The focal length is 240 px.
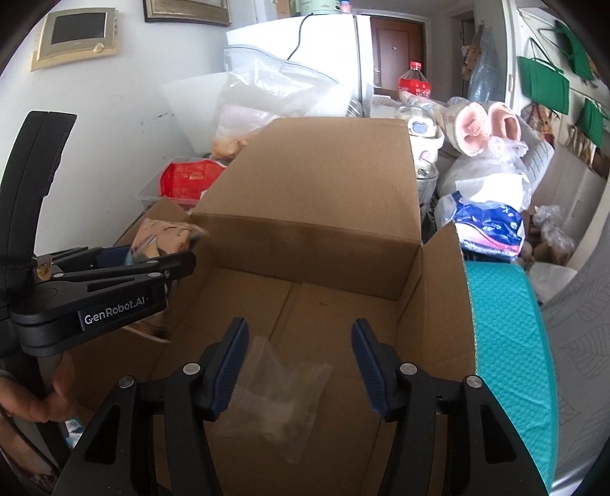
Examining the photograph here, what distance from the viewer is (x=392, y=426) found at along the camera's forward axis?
13.2cm

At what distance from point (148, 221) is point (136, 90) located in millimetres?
528

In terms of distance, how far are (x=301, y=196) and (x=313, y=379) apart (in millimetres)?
169

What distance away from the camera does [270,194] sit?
22.9cm

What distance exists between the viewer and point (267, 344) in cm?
21.5

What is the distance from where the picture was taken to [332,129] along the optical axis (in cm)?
30.1

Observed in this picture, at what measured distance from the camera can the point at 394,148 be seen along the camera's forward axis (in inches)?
9.89

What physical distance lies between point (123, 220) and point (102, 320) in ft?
1.67

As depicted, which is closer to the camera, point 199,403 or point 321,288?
point 199,403

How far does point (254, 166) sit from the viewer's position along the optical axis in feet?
0.88

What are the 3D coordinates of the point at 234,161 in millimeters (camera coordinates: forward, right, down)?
(285, -87, -132)

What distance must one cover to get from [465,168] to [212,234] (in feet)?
1.23

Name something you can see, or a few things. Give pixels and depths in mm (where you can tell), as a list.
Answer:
- clear plastic bag (278,397)
- packet (164,232): 158 mm
- teal mat (511,362)

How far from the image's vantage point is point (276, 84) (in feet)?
0.93

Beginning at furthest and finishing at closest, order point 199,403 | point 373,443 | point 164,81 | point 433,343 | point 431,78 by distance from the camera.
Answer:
1. point 431,78
2. point 164,81
3. point 373,443
4. point 433,343
5. point 199,403

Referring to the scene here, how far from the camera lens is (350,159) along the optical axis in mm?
246

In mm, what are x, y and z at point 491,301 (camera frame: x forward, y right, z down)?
(212, 231, 49)

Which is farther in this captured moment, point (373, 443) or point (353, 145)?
point (353, 145)
